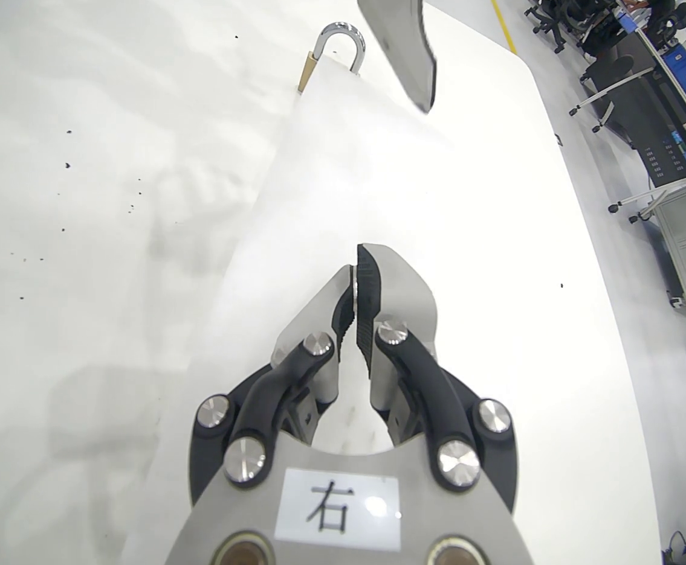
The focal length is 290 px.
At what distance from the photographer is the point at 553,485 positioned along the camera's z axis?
0.214m

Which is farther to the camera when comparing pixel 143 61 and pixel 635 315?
pixel 635 315

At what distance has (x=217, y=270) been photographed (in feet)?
0.550

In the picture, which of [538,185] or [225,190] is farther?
[538,185]

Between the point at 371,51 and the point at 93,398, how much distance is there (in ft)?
1.245

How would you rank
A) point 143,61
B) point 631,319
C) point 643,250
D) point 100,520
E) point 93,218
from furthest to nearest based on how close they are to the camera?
point 643,250 > point 631,319 > point 143,61 > point 93,218 > point 100,520

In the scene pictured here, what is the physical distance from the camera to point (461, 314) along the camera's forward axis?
0.226 m

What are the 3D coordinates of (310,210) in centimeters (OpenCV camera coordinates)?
(-2.2, -5.2, 20.3)

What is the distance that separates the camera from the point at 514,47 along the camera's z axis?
8.012 feet

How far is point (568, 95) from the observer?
259.2 centimetres

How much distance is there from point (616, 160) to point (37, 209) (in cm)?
384.0

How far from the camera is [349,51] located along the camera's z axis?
11.01 inches

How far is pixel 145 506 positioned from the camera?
0.409 ft

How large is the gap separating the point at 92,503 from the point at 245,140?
223 mm

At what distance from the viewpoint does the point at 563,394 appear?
0.245 meters

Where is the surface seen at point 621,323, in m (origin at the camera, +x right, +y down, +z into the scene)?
(1.700, 0.252, 1.678)

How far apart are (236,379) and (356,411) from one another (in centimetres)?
7.1
